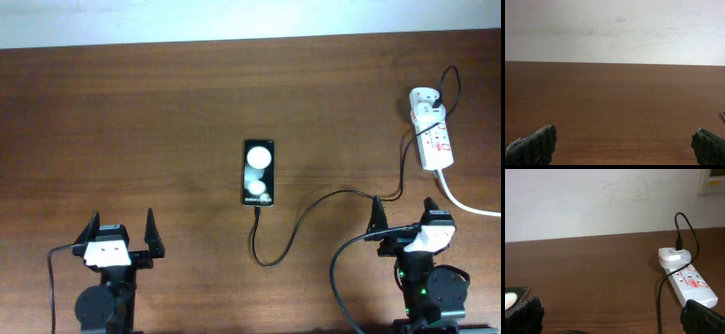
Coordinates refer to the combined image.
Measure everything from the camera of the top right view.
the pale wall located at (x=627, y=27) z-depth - 55.1 cm
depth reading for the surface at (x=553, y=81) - 50.7 cm
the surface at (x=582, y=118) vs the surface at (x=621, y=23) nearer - the surface at (x=582, y=118)
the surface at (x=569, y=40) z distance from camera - 60.2 cm
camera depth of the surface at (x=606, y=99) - 40.8 cm
